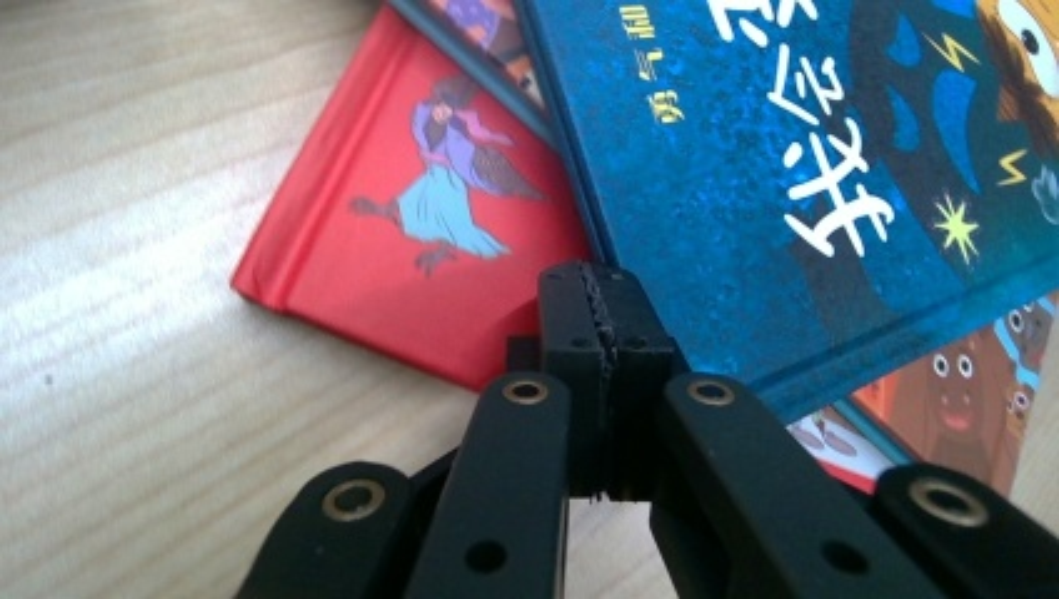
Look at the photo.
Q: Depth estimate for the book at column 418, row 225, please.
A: 104 mm, roughly.
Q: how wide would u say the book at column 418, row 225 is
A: About 50 mm.
